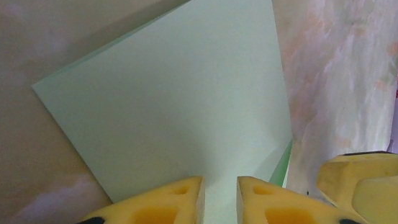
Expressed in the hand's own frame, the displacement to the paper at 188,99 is 0.4 inches to the left, 0.9 inches up and 0.4 inches forward.
